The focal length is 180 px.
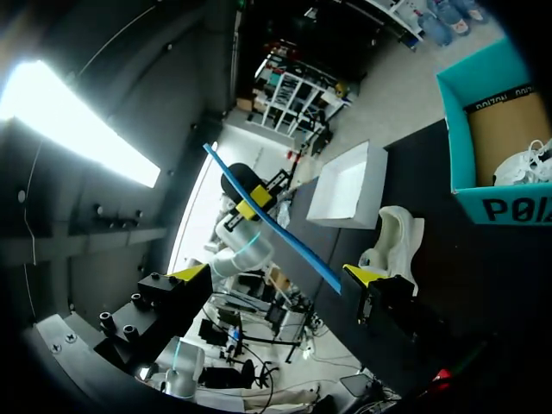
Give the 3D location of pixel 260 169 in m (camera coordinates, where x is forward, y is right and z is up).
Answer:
(5.156, -0.477, 0.971)

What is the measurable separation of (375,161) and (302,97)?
413.6 centimetres

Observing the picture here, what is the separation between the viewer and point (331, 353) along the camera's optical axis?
1.23m

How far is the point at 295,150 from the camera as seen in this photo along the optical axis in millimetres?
5256

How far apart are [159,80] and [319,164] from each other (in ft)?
11.85

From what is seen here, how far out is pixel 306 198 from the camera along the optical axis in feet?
4.23

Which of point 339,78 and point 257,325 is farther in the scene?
point 339,78

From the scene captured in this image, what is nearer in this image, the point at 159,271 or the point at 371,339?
the point at 371,339

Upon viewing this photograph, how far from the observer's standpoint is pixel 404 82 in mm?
1498

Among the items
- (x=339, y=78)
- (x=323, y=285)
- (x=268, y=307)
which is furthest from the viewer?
(x=339, y=78)

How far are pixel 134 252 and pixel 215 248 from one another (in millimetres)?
3826

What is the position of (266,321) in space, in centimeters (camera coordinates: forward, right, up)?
(199.1, -14.7, -150.9)

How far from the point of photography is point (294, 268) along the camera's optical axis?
3.395 ft

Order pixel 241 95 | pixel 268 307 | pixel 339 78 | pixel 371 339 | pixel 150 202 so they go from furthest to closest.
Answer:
pixel 241 95 > pixel 150 202 > pixel 339 78 > pixel 268 307 > pixel 371 339

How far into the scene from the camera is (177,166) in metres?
4.63

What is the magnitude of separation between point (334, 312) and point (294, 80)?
11.975ft

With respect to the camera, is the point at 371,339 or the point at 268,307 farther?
the point at 268,307

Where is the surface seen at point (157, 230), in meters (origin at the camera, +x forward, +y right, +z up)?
(3.813, -2.990, -0.678)

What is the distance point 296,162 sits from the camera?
17.654 feet

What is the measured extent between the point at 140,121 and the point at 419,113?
3.99 m

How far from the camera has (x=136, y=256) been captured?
11.992 ft

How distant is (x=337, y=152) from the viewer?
301.4cm

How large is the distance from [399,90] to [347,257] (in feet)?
7.50
